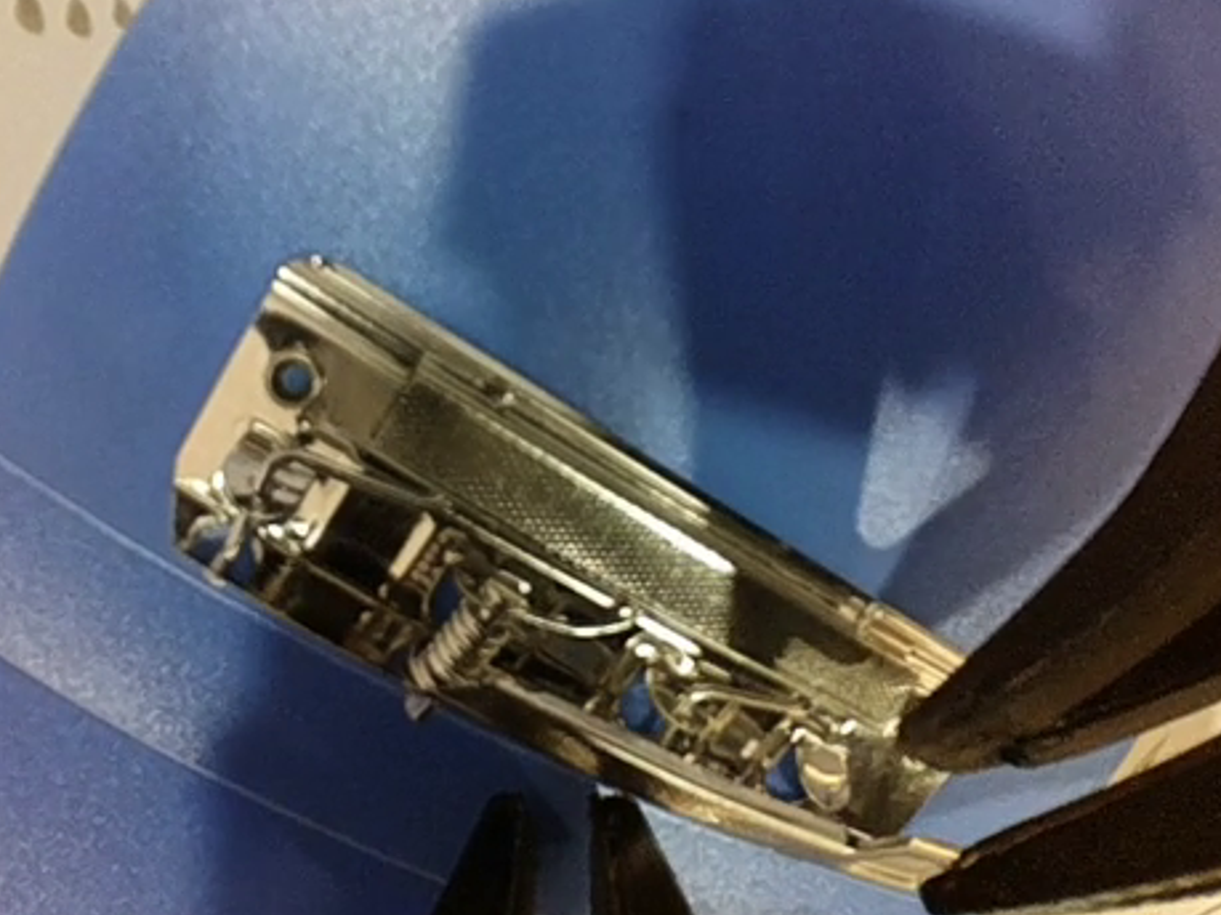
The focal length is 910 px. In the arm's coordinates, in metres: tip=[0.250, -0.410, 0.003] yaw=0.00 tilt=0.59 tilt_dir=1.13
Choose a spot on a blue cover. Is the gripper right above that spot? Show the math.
Blue cover: at (849, 113)
Where the gripper would land: (554, 839)
Error right in the image ≈ 0.038 m
Error up in the image ≈ 0.089 m
Image right, in the arm's axes = (cos(yaw), sin(yaw)) = (cos(0.00), sin(0.00)) = (1.000, 0.000)
Image up, in the arm's axes = (-sin(yaw), cos(yaw)) = (0.000, 1.000)
Move = error right × image right + error up × image up = 0.038 × (1.000, 0.000) + 0.089 × (0.000, 1.000) = (0.038, 0.089) m
New position = tip + move = (0.250, -0.410) + (0.038, 0.089) = (0.288, -0.321) m
Length of the move = √(0.038² + 0.089²) = 0.097 m
Lined up (within 0.02 m)? 0.097 ≥ 0.02, so no
